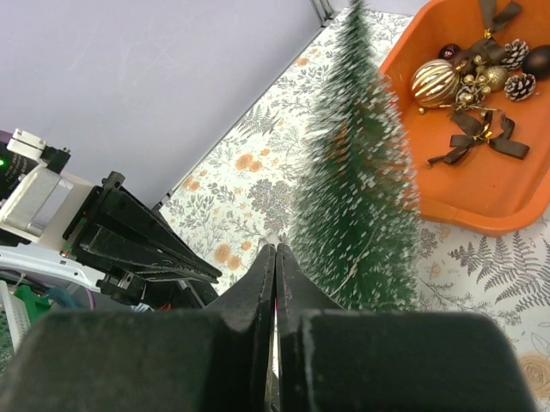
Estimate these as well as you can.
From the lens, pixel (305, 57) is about 83.8 centimeters away.
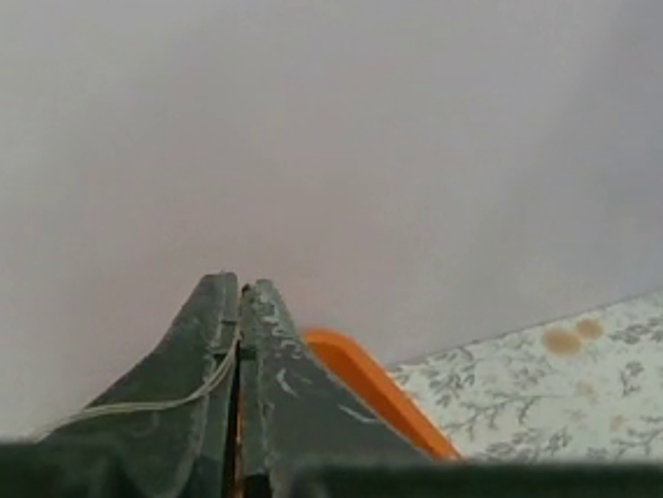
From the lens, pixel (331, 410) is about 9.1 centimeters away.
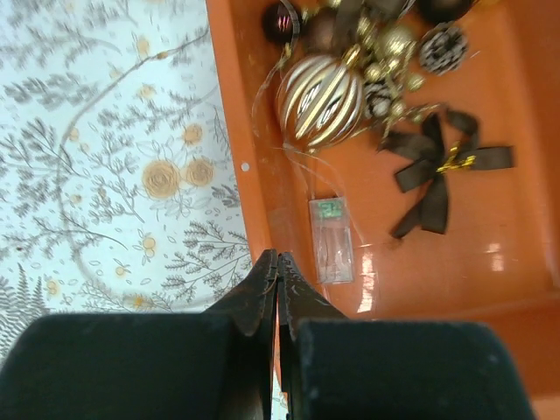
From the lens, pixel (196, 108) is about 34.0 centimeters away.
